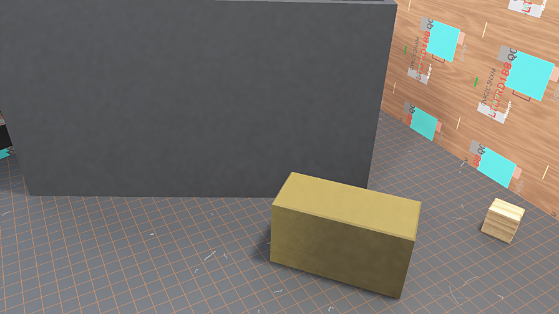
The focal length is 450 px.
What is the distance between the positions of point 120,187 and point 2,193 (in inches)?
5.37

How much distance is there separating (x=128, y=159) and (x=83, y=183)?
0.207ft

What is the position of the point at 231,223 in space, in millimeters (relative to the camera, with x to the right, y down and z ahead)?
(-51, 71, 478)

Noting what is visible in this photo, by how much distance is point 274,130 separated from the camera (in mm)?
468

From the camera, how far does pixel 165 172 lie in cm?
49.4

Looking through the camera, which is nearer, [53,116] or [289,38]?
[289,38]

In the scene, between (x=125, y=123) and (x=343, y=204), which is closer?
(x=343, y=204)

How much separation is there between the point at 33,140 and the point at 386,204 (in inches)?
14.25

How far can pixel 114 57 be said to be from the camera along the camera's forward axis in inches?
16.58

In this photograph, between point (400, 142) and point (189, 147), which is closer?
point (189, 147)

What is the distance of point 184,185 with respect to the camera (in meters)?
0.504

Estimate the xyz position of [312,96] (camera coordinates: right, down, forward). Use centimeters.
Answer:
(3.3, -6.0, 44.8)

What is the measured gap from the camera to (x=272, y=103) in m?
0.451

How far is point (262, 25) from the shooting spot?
408mm

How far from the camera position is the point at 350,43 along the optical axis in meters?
0.419

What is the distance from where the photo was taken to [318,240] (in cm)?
39.8

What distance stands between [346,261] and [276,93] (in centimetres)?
17.4
